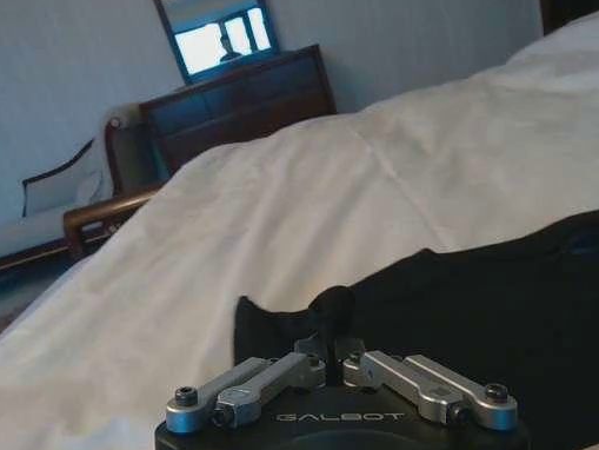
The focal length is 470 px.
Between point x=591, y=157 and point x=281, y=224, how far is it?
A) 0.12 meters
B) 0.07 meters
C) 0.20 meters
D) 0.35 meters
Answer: D
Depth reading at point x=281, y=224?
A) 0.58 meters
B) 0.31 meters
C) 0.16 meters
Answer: A
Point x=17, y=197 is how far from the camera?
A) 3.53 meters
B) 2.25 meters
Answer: A
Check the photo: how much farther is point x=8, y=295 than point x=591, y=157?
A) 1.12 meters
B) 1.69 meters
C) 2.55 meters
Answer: C
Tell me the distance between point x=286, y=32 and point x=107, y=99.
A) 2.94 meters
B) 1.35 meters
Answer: B
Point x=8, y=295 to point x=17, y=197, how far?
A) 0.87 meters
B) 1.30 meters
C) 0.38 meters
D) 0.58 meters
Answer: A
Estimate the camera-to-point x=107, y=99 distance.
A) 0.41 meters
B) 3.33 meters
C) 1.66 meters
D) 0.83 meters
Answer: B
